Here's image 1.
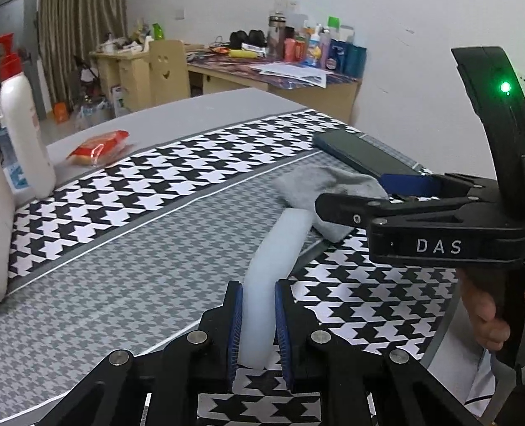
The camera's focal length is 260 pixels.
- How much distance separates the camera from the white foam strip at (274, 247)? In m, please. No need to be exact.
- 0.14 m.
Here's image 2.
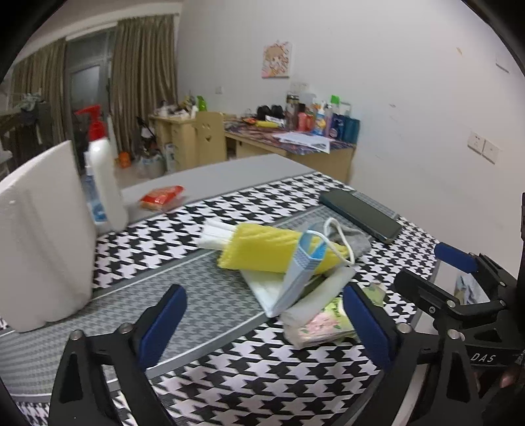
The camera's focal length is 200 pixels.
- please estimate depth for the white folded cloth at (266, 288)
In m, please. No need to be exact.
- 0.19 m.
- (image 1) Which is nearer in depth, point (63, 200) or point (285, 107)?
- Point (63, 200).
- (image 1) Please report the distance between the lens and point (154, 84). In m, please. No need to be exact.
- 1.08 m.
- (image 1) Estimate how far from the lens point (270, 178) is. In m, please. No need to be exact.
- 0.27 m.
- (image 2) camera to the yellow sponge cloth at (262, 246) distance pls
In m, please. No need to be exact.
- 0.15 m.
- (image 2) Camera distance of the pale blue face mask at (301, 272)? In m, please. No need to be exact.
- 0.13 m.
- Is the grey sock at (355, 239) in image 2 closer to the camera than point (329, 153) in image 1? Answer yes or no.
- Yes.
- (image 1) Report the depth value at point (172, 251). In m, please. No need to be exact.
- 0.19 m.
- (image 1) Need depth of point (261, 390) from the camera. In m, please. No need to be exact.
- 0.12 m.
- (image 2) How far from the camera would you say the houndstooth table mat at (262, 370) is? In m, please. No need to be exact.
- 0.14 m.
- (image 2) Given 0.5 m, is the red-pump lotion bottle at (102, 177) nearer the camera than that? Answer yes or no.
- Yes.
